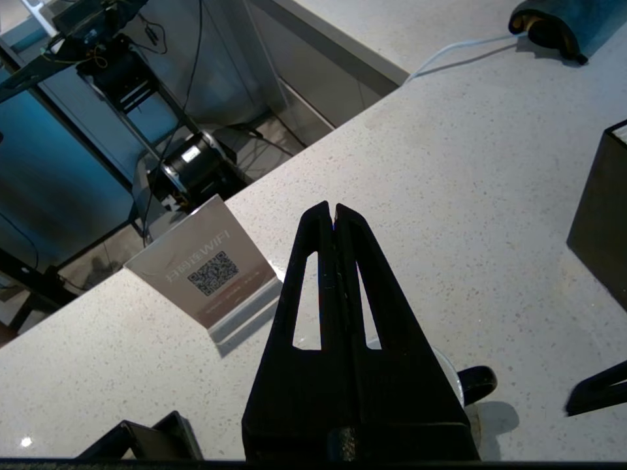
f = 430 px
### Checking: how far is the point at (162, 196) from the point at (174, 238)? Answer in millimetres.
1206 mm

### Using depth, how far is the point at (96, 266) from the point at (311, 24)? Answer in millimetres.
1385 mm

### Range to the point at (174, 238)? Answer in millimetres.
363 mm

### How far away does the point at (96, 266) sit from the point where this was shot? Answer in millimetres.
1720 mm

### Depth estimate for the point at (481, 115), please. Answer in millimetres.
539 mm

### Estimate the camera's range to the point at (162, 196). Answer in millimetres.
1485 mm

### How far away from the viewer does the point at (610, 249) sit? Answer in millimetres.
357 mm

